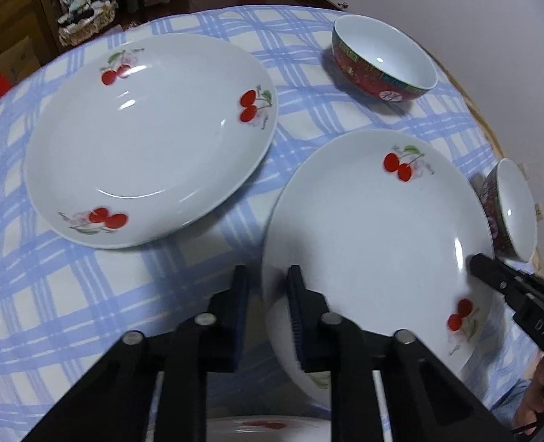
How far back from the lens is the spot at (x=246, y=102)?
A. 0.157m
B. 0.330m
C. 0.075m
A
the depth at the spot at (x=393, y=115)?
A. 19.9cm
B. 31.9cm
A
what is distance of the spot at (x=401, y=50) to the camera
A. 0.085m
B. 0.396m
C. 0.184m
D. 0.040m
C
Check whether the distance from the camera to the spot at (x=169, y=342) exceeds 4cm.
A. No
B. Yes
B
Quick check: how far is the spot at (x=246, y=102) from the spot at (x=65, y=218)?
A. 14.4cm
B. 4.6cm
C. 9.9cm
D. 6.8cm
A
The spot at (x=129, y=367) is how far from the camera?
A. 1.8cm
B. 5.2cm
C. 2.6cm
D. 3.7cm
B
